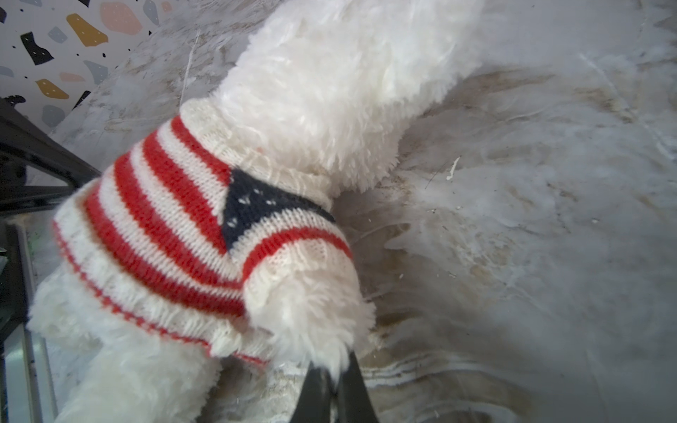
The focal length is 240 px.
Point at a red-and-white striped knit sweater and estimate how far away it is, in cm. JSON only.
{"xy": [182, 235], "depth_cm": 9.6}
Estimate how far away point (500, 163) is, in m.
0.152
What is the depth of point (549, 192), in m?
0.136
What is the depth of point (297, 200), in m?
0.099
